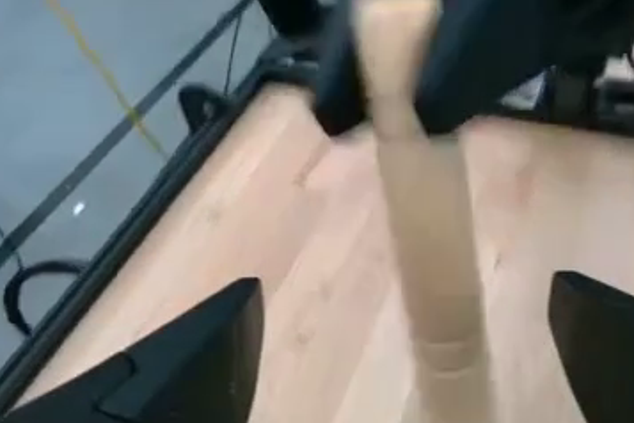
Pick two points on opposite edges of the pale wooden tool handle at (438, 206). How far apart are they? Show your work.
Real span ≈ 1.6 cm
Opposite edges: (388, 215), (470, 202)
Span in pixels = √((470 − 388)² + (215 − 202)²) = 83 px
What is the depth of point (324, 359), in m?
0.463
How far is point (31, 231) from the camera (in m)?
1.849
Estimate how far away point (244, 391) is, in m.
0.093
